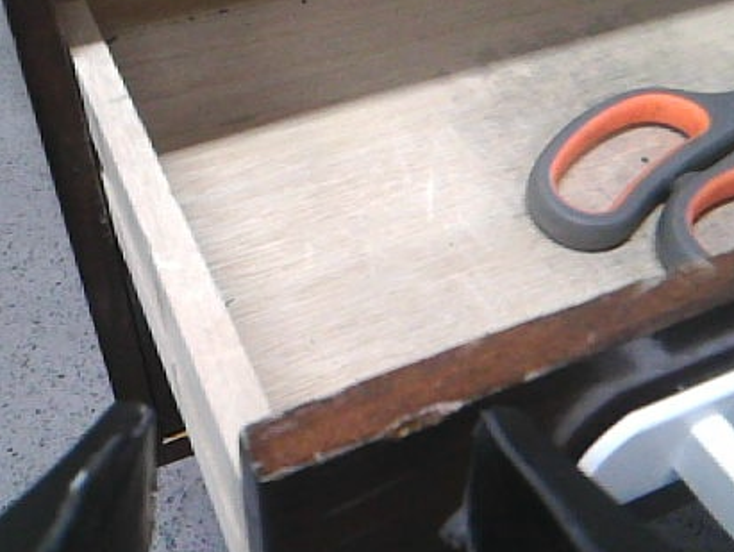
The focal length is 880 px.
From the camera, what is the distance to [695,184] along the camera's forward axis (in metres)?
0.252

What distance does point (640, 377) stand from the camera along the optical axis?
14.2 cm

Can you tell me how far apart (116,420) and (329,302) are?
0.125 meters

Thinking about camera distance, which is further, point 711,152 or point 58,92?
point 711,152

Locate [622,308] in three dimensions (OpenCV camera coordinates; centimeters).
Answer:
(3.8, 0.5, 13.5)

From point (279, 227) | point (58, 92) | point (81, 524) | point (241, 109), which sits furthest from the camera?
point (241, 109)

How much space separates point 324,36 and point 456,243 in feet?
0.323

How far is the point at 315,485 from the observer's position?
0.393 feet

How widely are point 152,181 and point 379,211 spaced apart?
8.7 centimetres

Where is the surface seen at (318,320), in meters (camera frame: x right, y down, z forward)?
(-0.012, 0.011, 0.223)

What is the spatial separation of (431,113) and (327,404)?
0.174m

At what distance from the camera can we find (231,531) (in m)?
0.156

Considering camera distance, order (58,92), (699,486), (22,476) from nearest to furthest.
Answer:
(699,486) < (58,92) < (22,476)

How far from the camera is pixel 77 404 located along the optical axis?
1.166 feet

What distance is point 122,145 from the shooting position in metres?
0.185

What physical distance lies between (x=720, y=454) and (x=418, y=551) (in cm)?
5.3

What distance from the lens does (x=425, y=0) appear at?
31.7 cm

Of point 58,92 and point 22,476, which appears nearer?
point 58,92

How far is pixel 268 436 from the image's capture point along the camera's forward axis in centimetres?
11.7

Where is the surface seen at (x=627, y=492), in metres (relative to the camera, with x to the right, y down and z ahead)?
(0.046, 0.038, 0.163)

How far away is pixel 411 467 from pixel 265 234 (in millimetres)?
124

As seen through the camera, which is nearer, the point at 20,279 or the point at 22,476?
the point at 22,476

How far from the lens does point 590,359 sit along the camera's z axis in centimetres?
13.1
